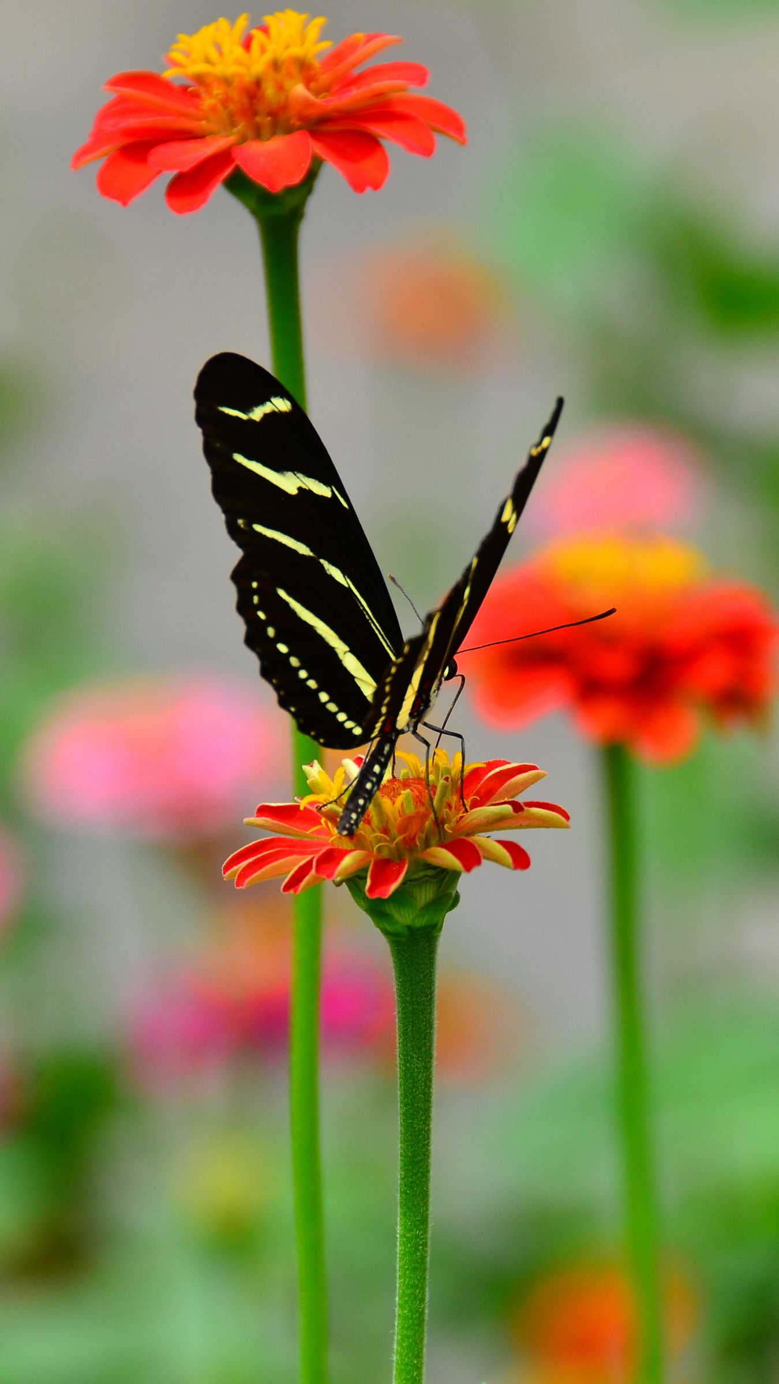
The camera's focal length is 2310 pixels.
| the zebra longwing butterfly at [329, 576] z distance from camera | 9 inches |
